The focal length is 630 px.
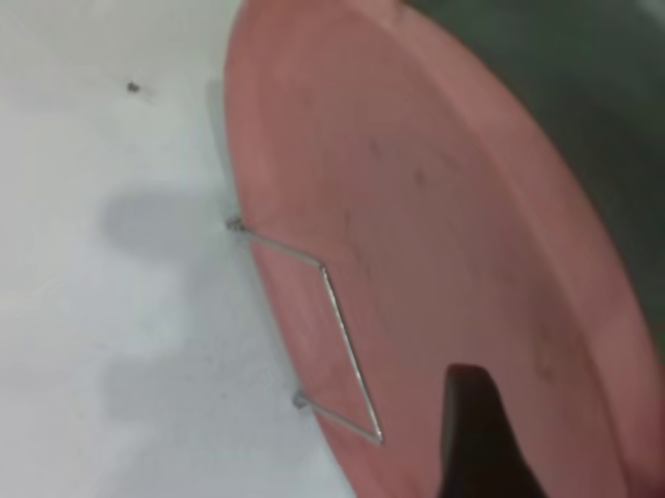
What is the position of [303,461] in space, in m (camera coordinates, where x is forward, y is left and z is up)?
(0.292, 0.011, -0.095)

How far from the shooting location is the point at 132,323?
0.266 meters

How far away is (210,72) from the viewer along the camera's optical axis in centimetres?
27.1

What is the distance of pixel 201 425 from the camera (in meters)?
0.276

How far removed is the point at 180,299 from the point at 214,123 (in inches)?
3.03

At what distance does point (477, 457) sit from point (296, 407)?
0.205m

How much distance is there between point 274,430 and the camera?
0.941 feet

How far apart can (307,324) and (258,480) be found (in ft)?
0.254

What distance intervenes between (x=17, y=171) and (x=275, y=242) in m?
0.104

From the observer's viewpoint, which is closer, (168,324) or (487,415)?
(487,415)

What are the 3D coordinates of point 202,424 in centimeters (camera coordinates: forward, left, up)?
(27.7, 5.4, -7.5)

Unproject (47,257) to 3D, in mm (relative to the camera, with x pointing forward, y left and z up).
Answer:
(254, 112, -1)

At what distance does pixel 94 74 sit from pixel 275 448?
17.8cm

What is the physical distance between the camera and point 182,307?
0.272 meters

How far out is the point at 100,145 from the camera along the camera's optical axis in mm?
259

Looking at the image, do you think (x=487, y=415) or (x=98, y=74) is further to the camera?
(x=98, y=74)

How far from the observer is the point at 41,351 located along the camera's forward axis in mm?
255

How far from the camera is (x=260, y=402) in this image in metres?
0.284

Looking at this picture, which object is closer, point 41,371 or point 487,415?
point 487,415

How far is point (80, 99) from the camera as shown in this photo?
0.838 ft

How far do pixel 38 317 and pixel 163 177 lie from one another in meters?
0.075
